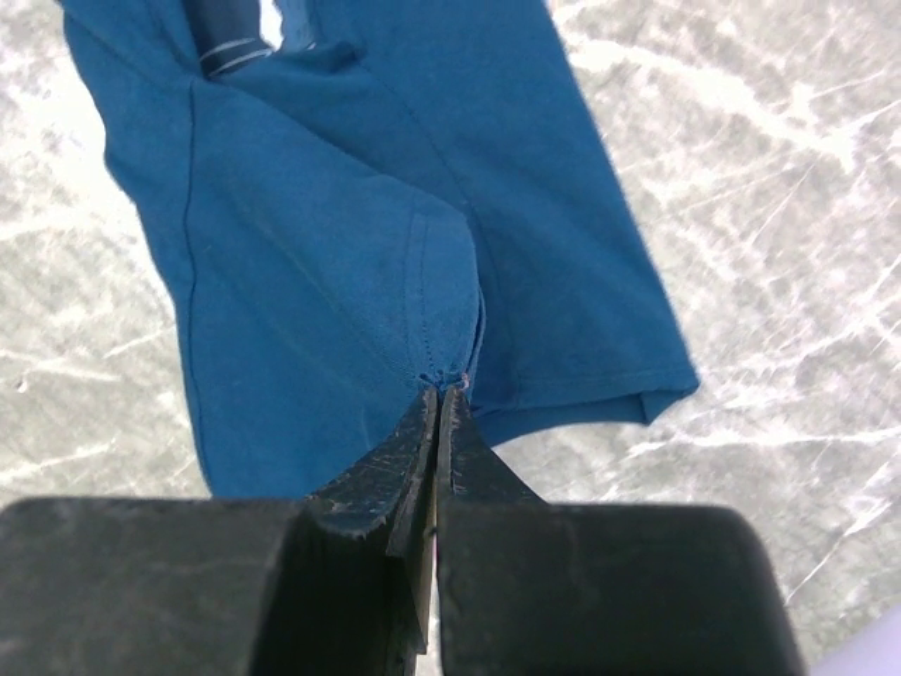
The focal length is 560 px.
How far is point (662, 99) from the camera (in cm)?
29.4
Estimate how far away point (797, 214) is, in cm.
30.4
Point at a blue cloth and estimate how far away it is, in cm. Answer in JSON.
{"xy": [380, 200], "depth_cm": 21.1}
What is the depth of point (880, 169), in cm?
30.2
